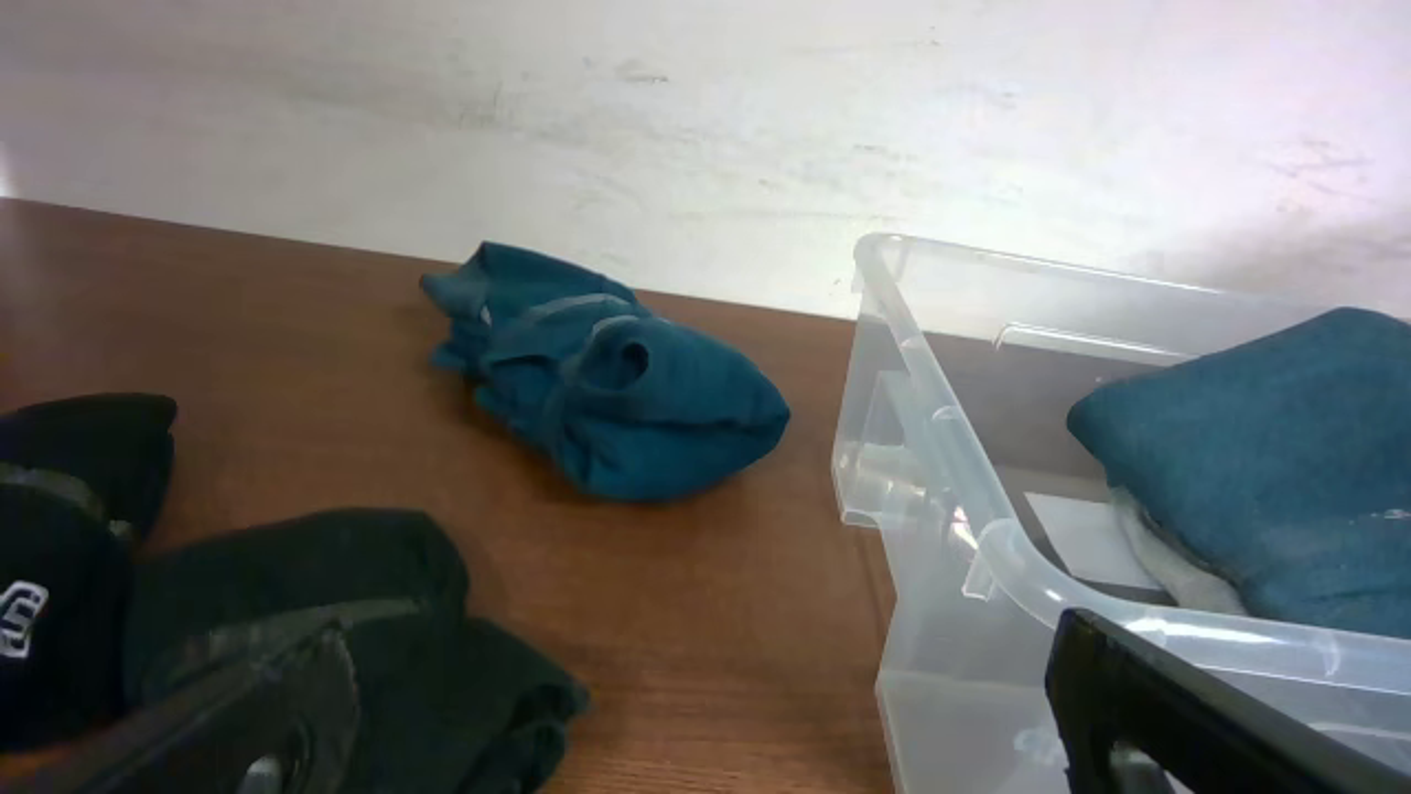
Can you tell me if the garment near 644,404 is right or left of the container near 997,331 in this shot? Return JSON.
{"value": "left"}
Can you tell me if the garment near 644,404 is too wide for a gripper that opens to 5cm? Return JSON.
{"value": true}
